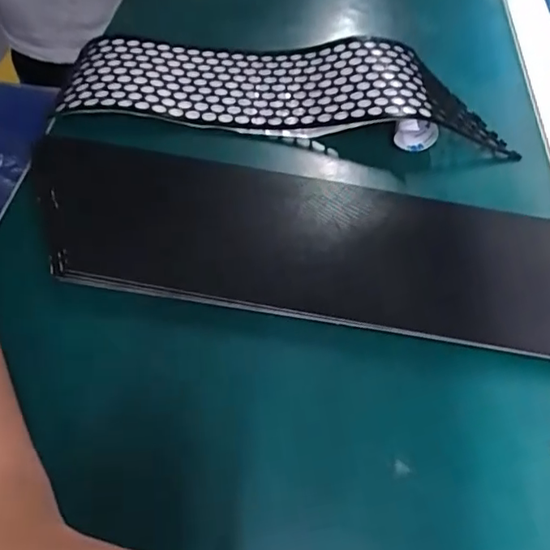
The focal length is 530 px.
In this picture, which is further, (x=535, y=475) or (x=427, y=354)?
(x=427, y=354)

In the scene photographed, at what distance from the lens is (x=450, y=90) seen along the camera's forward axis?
1.365 ft

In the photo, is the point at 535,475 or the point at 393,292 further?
the point at 393,292

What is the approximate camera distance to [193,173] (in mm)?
327

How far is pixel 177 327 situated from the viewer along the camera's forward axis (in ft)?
0.917

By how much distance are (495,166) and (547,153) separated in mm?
45

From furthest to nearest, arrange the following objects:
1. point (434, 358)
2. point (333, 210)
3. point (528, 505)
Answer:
point (333, 210) → point (434, 358) → point (528, 505)

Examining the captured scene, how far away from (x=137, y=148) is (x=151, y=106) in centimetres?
4.0

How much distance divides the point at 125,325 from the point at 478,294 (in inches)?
8.93

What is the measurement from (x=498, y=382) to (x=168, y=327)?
0.173 metres

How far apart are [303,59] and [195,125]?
10.9cm

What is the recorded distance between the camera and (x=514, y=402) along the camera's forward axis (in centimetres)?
26.8

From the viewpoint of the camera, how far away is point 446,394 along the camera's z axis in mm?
268

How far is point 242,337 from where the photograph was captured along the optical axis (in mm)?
278

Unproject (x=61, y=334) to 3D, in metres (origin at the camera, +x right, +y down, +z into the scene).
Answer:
(-0.111, 0.031, 0.277)

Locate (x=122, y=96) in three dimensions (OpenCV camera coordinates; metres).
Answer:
(-0.106, -0.124, 0.371)

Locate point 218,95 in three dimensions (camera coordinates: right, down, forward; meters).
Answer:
(-0.041, -0.131, 0.389)

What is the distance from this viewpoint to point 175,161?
33.1 cm

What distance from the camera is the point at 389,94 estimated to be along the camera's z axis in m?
0.378

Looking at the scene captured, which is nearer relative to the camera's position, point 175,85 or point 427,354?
point 427,354

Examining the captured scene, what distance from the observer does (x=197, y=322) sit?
0.927 feet

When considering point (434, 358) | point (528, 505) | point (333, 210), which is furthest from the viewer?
point (333, 210)
